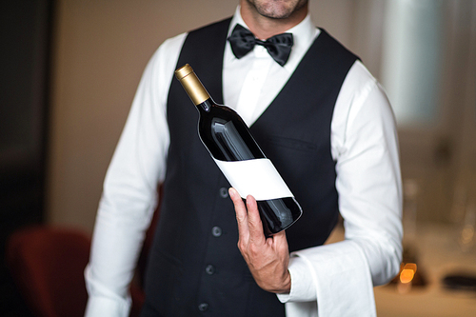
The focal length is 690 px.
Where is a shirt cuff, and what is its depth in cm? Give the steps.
Pixel: (300, 281)
Edge pixels: (299, 301), (300, 257)
Size in pixels = sqrt((300 - 299)^2 + (301 - 257)^2) = 44 px
True size ≈ 7.3 cm
Depth = focal length * true size / size in pixels = 690 * 7.3 / 44 = 114.5 cm
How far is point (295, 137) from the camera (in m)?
1.239
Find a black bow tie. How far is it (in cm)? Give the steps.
Pixel: (271, 44)
Edge pixels: (228, 39), (290, 49)
Size in pixels = sqrt((290 - 228)^2 + (49 - 39)^2) = 63 px
True size ≈ 11.5 cm
Depth = focal length * true size / size in pixels = 690 * 11.5 / 63 = 126.0 cm
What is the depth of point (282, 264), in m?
1.096
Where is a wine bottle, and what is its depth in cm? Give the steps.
Pixel: (240, 157)
Edge pixels: (179, 69), (287, 226)
Size in pixels = sqrt((287 - 179)^2 + (226 - 69)^2) = 191 px
True size ≈ 29.5 cm
Depth = focal length * true size / size in pixels = 690 * 29.5 / 191 = 106.6 cm
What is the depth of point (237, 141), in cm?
107.1
